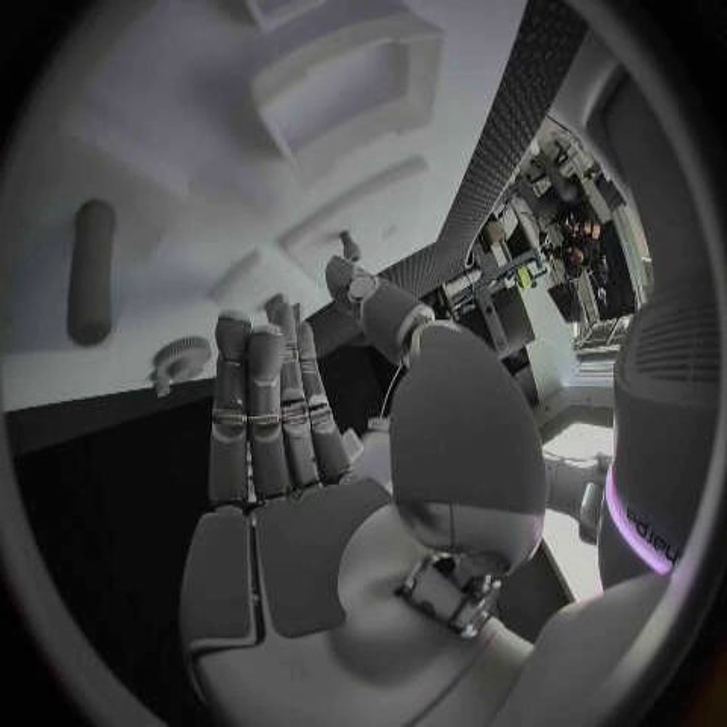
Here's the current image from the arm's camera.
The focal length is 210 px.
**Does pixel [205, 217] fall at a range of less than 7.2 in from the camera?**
yes

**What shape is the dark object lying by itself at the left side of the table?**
It is a long cylinder with rounded ends.

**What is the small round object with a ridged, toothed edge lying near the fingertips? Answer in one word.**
Gear

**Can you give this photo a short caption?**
Robot hand beside a white worktable

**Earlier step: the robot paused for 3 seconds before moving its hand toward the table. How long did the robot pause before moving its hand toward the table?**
3 seconds

